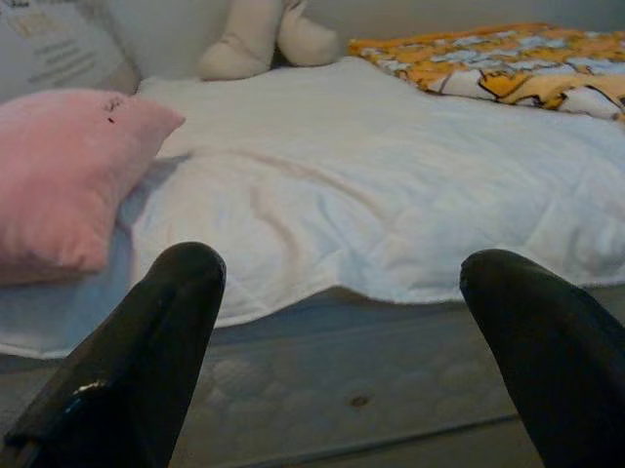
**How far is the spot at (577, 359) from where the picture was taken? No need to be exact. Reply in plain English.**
The spot at (577, 359) sits about 65 mm away.

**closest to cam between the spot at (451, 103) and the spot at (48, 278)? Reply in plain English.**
The spot at (48, 278) sits closer.

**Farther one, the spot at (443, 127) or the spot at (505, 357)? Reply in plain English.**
I think the spot at (443, 127).

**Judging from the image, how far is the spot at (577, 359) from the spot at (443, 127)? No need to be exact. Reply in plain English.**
They're about 708 mm apart.

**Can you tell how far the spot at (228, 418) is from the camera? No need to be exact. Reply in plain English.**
I'd say 492 mm.

